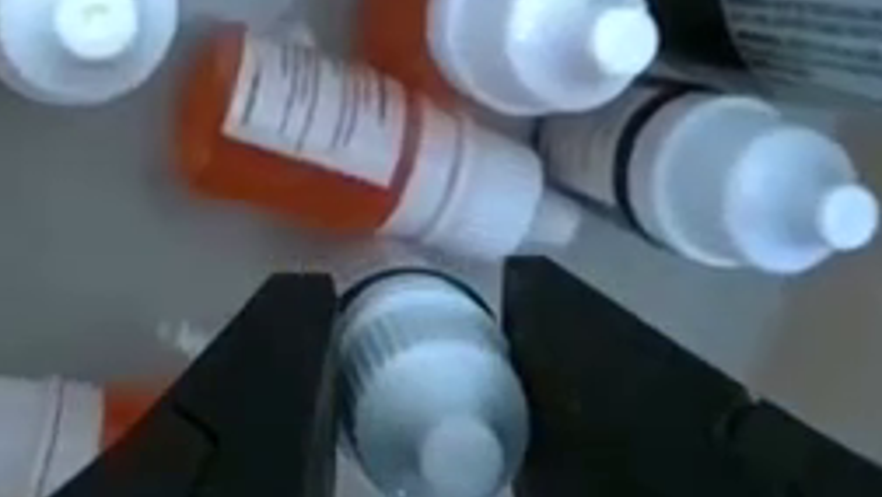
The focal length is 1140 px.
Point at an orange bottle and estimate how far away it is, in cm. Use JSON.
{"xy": [320, 138], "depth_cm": 12.4}
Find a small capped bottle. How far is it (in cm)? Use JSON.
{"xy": [428, 393], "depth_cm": 8.5}
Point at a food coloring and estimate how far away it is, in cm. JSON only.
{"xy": [390, 138], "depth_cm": 12.6}
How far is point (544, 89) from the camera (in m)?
0.107
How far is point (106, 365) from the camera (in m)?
0.130
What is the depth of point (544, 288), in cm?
9.8
